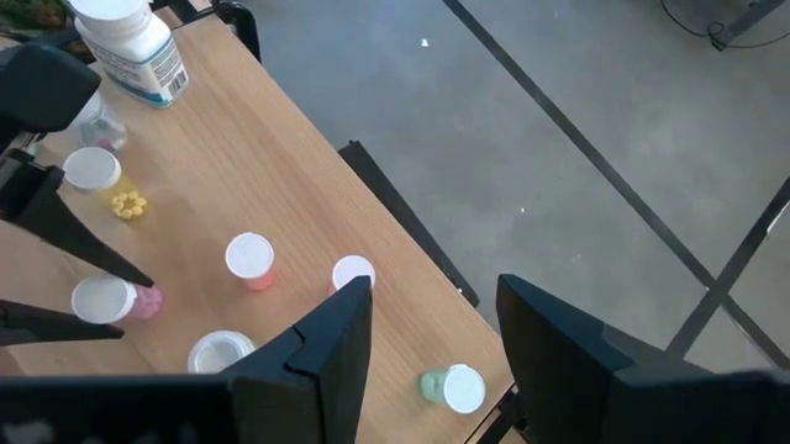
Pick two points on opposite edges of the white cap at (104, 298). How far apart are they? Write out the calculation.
Physical size ~ 2.7 cm
Edge pixels: (104, 274), (104, 323)
Size in pixels = 323 - 274 = 49 px
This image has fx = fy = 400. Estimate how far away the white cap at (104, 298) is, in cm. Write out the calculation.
Depth = focal length * physical size / size in pixels = 400 * 2.7 / 49 = 22.0 cm
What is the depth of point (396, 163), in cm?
149.8
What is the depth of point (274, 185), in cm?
31.6
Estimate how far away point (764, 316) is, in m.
1.733
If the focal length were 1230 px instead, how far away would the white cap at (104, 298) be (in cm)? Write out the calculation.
Depth = focal length * physical size / size in pixels = 1230 * 2.7 / 49 = 67.8 cm
